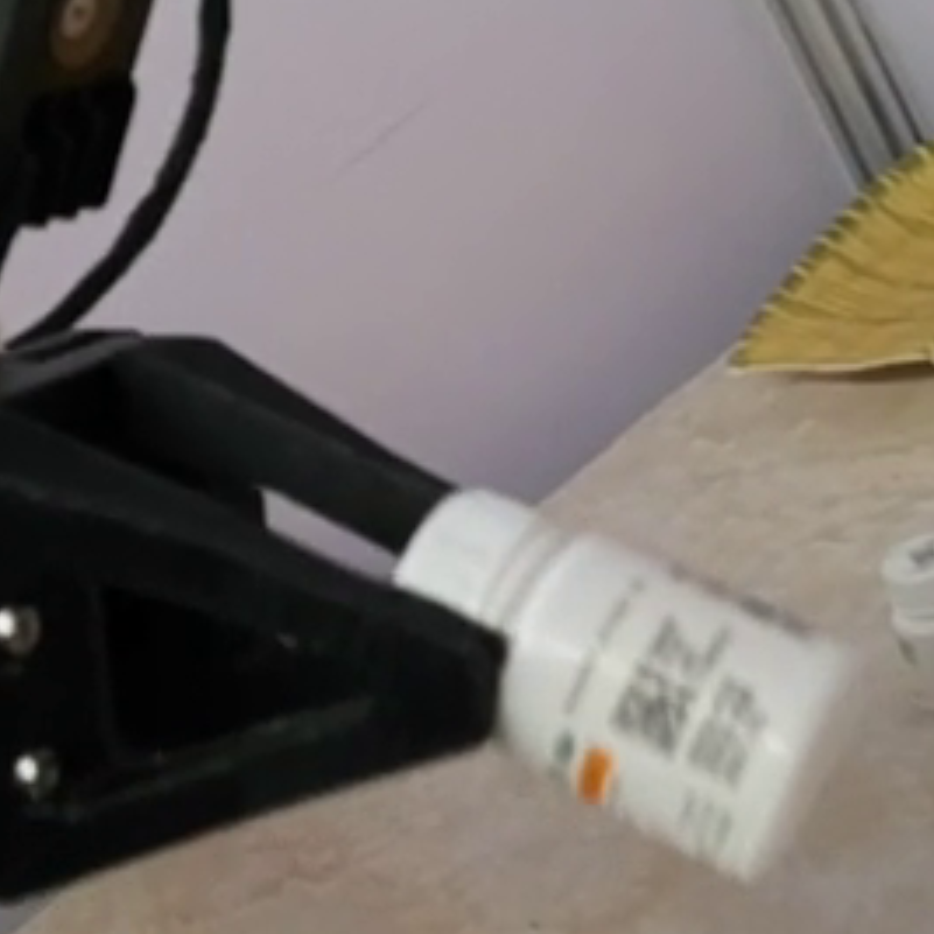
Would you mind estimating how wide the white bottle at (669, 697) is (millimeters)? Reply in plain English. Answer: The width across the white bottle at (669, 697) works out to 30mm.
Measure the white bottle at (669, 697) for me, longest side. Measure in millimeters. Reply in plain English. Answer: In real life, the white bottle at (669, 697) is about 60mm long.
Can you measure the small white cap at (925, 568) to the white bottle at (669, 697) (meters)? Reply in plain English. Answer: Going straight from the small white cap at (925, 568) to the white bottle at (669, 697) covers 0.330m.
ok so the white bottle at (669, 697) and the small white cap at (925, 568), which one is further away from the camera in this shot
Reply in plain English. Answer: Between the white bottle at (669, 697) and the small white cap at (925, 568), the greater distance from the camera belongs to the small white cap.
